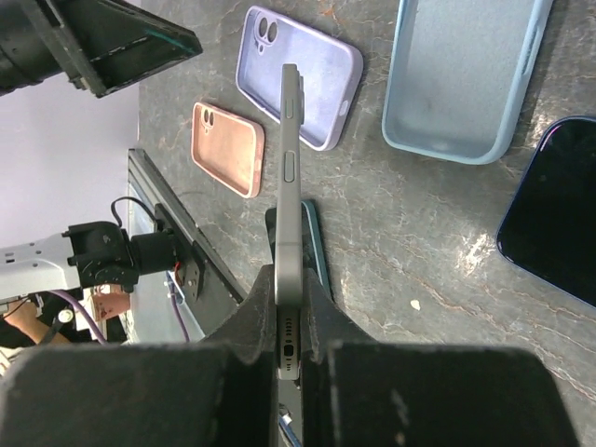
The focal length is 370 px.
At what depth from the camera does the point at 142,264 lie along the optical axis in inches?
20.90

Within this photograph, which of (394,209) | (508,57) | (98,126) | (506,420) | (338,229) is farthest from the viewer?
(98,126)

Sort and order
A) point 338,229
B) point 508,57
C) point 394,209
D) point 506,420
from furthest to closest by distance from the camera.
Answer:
1. point 338,229
2. point 394,209
3. point 508,57
4. point 506,420

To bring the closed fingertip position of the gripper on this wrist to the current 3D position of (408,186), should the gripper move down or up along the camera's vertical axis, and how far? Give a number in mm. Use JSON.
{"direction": "up", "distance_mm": 44}

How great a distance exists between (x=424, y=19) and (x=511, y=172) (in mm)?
98

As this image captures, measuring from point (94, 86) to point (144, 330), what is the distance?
28.94 inches

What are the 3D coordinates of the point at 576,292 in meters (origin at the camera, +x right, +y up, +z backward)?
(0.121, -0.029, -0.155)

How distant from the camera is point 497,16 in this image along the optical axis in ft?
0.562

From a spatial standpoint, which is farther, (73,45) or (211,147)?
(211,147)

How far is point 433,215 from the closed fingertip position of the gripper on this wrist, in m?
0.111

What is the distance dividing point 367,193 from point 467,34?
0.111m

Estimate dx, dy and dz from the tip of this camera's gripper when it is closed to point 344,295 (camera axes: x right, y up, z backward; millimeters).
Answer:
(40, -36, -140)

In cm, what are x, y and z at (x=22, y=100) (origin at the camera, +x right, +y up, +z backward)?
(-47.7, 21.7, -63.0)

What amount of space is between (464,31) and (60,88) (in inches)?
27.87

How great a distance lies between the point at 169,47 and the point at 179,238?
0.335 m

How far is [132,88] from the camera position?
0.715 metres

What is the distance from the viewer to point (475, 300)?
0.203m

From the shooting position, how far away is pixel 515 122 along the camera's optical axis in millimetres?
170

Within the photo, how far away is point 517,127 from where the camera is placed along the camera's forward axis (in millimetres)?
174

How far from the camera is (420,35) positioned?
0.204 m

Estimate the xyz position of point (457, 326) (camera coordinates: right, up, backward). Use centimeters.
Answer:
(9.5, -6.0, -21.3)

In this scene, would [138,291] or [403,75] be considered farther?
[138,291]

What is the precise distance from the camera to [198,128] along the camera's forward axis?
1.504 ft

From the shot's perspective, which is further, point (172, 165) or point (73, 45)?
point (172, 165)

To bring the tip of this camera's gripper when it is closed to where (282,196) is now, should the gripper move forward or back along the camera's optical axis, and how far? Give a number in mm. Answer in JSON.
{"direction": "back", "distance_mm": 31}

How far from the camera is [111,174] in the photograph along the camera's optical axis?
0.787 metres

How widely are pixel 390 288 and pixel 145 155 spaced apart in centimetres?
58.6
